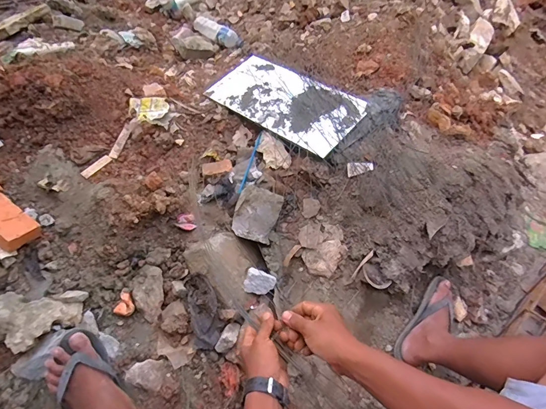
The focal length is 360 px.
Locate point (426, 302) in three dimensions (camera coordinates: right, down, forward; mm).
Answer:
(412, 262, 962)

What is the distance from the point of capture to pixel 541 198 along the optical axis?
4.949 ft

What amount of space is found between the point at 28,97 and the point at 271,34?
3.276ft

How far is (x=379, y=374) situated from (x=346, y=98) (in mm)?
830

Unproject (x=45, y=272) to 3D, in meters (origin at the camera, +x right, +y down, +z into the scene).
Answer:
(-0.557, 0.166, 0.875)

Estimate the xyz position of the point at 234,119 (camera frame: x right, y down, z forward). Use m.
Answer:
(-0.126, -0.273, 1.155)

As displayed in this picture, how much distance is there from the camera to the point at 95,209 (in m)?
0.925

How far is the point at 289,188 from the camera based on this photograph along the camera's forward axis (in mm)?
1031

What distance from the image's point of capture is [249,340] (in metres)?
0.602

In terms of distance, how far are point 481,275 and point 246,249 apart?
0.769 metres

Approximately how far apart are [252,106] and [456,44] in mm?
1177

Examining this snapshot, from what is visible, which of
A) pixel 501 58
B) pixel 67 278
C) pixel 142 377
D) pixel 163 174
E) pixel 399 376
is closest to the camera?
pixel 399 376

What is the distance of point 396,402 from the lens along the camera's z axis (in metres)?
0.457

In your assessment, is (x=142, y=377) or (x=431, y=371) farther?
(x=431, y=371)

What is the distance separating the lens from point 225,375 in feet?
2.610

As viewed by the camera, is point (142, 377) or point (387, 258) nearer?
point (142, 377)

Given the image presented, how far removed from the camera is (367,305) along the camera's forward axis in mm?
938

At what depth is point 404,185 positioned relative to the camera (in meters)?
0.909

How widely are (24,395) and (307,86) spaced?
1085 millimetres

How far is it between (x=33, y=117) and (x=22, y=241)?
1.250ft

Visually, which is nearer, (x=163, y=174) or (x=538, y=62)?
(x=163, y=174)

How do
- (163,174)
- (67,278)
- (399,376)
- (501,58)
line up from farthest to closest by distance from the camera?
(501,58) → (163,174) → (67,278) → (399,376)

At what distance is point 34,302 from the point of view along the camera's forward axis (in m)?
0.811
